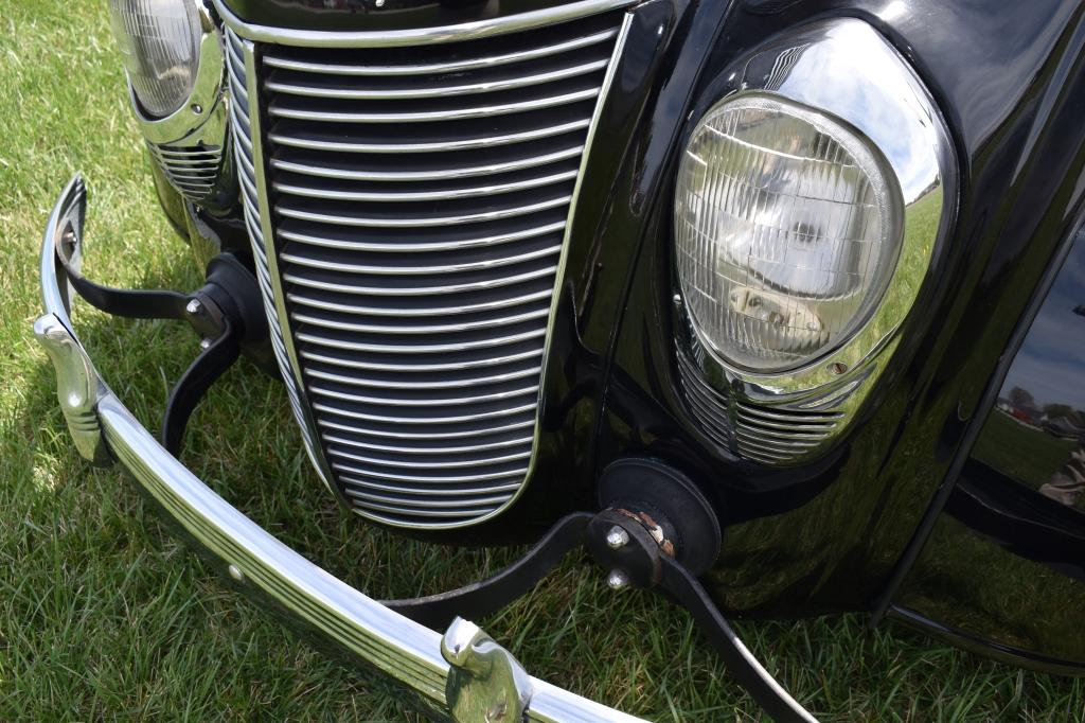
Input: How much distance lies between the grille chrome surround at (418,247) and the spot at (689,39), point to point?
Output: About 245 mm apart.
Input: How much distance lies between the headlight lens at (781,232) and the black metal bracket at (626,567), point to point?
Output: About 291 mm apart.
Input: How much distance lies between the spot at (538,77) and the spot at (1071,304), point to point?
Output: About 382 mm apart.
Input: The grille chrome surround is how far from the camera?
Output: It's about 1117 mm away.
Input: Which of the headlight lens at (781,232) and the black metal bracket at (626,567) is at the greater distance from the camera?
Output: Looks like the black metal bracket.
Input: Can you tell how far the spot at (538,77) is from the camera?
Output: Its depth is about 1053 mm.
Input: Along the viewing direction, how far away is the spot at (689,39)?
Output: Somewhere near 1043 mm.
